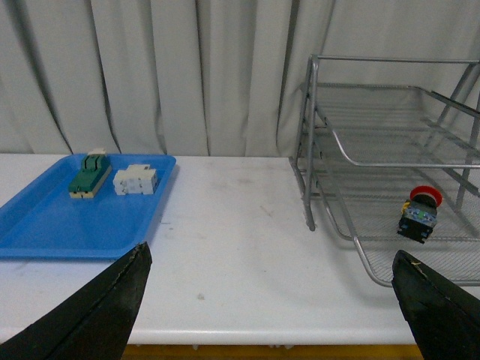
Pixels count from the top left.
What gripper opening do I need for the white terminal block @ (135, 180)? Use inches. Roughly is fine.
3

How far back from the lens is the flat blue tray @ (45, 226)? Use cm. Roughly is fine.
53

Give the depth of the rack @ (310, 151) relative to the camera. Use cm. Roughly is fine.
54

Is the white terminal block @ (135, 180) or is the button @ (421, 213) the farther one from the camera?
white terminal block

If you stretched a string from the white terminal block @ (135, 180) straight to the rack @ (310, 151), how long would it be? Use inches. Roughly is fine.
14

